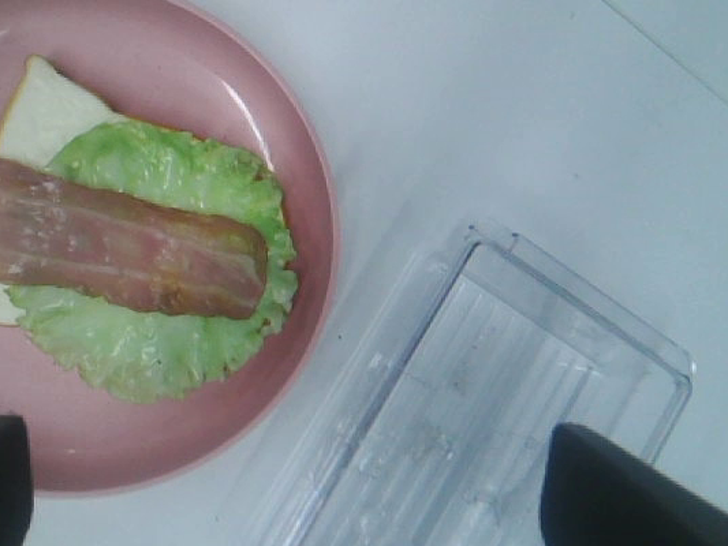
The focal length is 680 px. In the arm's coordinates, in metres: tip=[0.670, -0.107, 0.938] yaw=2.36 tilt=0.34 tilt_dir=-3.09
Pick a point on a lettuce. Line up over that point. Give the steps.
Lettuce: pixel (144, 356)
Spot straight below the gripper: (189, 321)
Error right in the picture ~ -0.018 m
Error up in the picture ~ -0.014 m
Picture right, in the arm's axes = (cos(yaw), sin(yaw)) = (cos(2.36), sin(2.36)) = (-0.710, 0.704)
Picture up, in the arm's axes = (-sin(yaw), cos(yaw)) = (-0.704, -0.710)
Move = error right * picture right + error up * picture up = -0.018 * (-0.710, 0.704) + (-0.014) * (-0.704, -0.710) = (0.023, -0.003) m
New position = tip + move = (0.670, -0.107) + (0.023, -0.003) = (0.693, -0.110) m
Distance to move = sqrt(0.023**2 + (-0.003)**2) = 0.023 m
Already lined up (within 0.02 m)? 0.023 >= 0.02, so no
